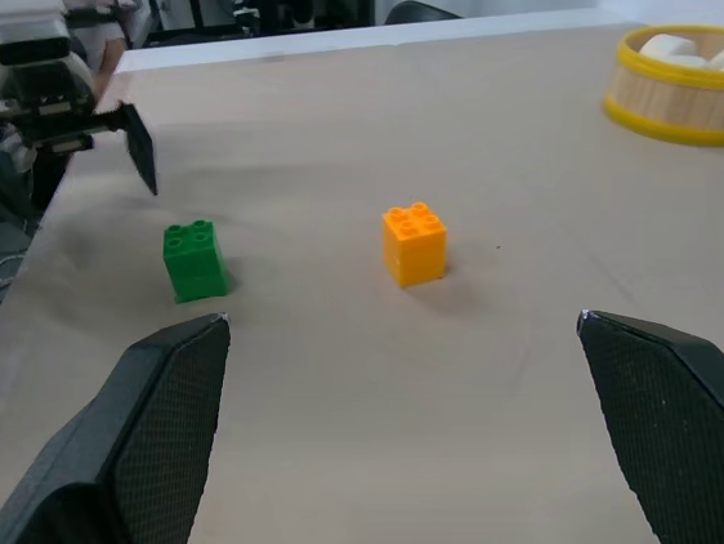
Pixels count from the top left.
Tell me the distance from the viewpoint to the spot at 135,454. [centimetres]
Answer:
6.0 cm
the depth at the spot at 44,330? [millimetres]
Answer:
269 mm
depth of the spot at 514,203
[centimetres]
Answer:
35.4 cm
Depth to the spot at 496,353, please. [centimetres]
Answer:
24.3 cm
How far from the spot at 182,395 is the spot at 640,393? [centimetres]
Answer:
7.0 cm
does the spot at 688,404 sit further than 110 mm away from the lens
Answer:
no
